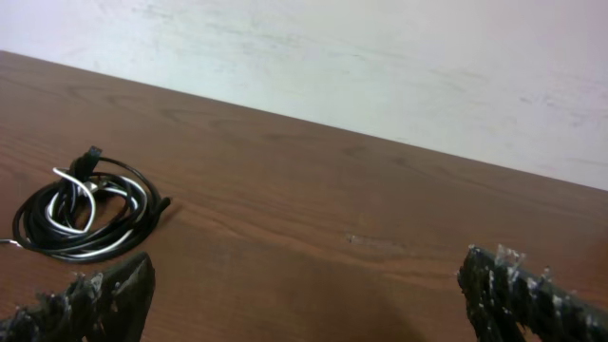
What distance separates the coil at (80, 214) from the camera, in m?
Approximately 0.315 m.
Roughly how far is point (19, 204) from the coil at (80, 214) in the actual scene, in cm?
Approximately 6.4 cm.
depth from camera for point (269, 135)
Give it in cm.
Approximately 54.0 cm.
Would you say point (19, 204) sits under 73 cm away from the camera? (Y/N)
Y.
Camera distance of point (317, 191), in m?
Approximately 0.423 m.
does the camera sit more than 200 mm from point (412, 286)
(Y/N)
Y.
